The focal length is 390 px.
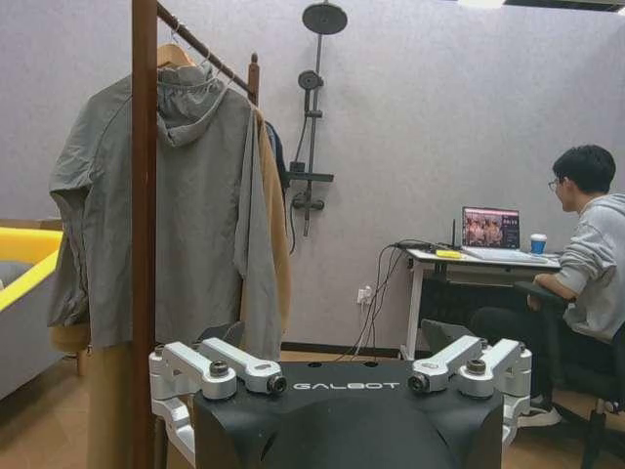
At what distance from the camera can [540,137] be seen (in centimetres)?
229.7

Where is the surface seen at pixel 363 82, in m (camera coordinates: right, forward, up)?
(0.287, 2.260, 0.925)

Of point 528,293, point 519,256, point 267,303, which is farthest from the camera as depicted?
point 519,256

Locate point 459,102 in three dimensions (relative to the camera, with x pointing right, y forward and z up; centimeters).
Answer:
(85.7, 227.2, 81.6)

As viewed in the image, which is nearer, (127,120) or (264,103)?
(127,120)

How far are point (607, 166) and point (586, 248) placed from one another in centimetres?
38.3

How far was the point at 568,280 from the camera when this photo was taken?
1.32 meters

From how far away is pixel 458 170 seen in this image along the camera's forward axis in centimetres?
232.0

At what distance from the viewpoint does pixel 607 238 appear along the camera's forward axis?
1303 mm

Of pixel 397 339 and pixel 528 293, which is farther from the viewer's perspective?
pixel 397 339

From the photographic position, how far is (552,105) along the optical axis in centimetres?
227.5

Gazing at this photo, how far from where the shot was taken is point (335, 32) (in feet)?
6.44

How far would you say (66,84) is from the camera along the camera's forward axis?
2.27 meters

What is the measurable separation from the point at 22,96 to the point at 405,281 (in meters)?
2.57

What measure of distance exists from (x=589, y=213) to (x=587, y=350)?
49.9 centimetres

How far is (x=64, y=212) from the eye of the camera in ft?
2.84

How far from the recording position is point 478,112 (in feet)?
7.48

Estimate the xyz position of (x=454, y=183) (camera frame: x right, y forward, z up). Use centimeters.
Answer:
(84.6, 232.9, 34.2)

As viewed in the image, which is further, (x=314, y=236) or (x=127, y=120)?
(x=314, y=236)

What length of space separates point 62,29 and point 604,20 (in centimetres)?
314.0

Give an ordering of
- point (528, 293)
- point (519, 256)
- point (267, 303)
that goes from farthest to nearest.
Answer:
point (519, 256)
point (528, 293)
point (267, 303)

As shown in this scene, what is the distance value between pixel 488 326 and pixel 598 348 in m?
0.36

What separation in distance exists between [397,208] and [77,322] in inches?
71.25
